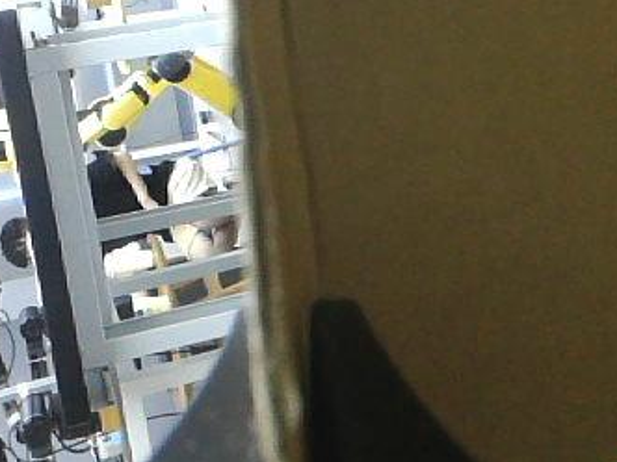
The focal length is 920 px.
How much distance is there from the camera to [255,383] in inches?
3.77

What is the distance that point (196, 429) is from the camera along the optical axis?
0.289ft

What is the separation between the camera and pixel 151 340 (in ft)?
4.167

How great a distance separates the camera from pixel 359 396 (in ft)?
0.305

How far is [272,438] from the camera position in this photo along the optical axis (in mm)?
87

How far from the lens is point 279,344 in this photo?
0.104m

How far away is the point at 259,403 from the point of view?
0.092m

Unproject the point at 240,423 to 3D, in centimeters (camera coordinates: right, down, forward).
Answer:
(-0.6, 1.8, 8.9)

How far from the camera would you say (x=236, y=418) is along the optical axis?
0.295 ft

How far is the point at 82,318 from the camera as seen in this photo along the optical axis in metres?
1.233
